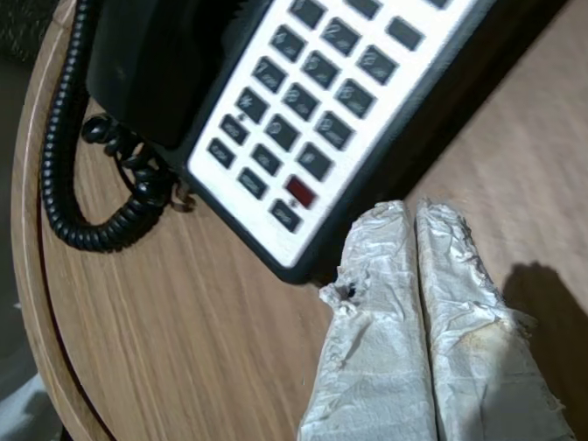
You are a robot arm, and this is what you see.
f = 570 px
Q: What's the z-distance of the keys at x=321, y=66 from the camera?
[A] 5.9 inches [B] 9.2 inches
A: [B] 9.2 inches
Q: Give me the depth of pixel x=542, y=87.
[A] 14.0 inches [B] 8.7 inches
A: [B] 8.7 inches
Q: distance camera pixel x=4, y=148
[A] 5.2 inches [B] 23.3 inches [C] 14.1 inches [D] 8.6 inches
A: [B] 23.3 inches
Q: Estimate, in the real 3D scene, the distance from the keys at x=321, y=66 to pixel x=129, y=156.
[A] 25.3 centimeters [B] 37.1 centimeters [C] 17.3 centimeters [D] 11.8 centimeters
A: [D] 11.8 centimeters
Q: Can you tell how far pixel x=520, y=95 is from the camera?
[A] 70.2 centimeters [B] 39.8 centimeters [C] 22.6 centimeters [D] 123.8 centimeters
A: [C] 22.6 centimeters
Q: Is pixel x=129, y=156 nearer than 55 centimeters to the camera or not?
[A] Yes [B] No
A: [A] Yes
